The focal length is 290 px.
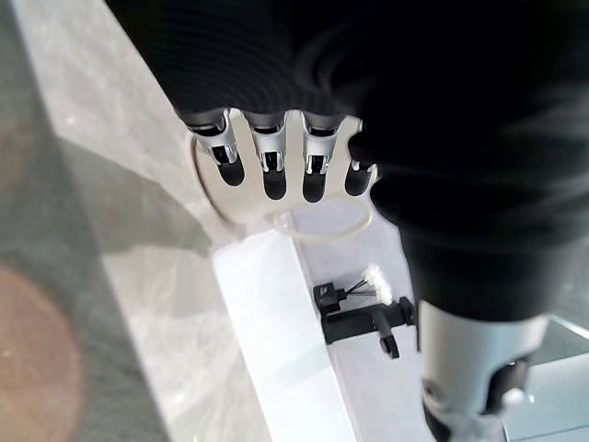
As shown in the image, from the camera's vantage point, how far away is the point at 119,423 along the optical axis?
0.14 m

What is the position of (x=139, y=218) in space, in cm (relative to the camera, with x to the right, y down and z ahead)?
(-9.7, -1.2, 17.5)

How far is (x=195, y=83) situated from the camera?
0.255 feet

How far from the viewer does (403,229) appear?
0.08 metres

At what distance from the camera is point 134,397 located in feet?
0.50

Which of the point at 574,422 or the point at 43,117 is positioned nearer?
the point at 43,117

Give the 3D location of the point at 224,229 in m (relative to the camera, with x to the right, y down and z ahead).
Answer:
(-0.076, -0.008, 0.284)

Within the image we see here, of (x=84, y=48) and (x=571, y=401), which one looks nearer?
(x=84, y=48)

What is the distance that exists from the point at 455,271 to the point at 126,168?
18.0cm

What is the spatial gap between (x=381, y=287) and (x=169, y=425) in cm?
48.9

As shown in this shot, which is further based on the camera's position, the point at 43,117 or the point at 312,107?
the point at 43,117

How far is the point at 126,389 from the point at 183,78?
15.1cm

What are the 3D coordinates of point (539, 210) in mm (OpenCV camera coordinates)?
(53, -6, 64)

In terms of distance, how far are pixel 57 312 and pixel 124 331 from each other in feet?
0.10

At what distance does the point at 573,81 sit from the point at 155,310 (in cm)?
19.4

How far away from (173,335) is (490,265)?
0.18 m

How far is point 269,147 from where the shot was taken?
0.15 m

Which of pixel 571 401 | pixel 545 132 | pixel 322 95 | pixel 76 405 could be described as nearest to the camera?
pixel 545 132

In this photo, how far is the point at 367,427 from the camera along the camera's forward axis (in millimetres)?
664

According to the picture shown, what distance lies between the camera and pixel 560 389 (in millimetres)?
613

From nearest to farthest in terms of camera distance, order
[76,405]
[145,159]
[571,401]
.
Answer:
[76,405]
[145,159]
[571,401]

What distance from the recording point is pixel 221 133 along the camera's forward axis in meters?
0.13

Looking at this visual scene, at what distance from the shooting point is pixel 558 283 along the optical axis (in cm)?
7.6
